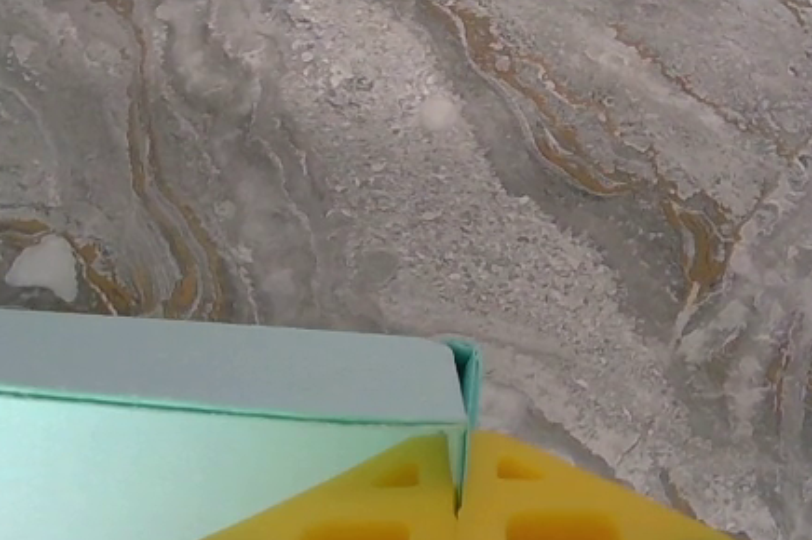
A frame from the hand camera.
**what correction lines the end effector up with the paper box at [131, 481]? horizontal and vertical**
42mm left, 1mm down

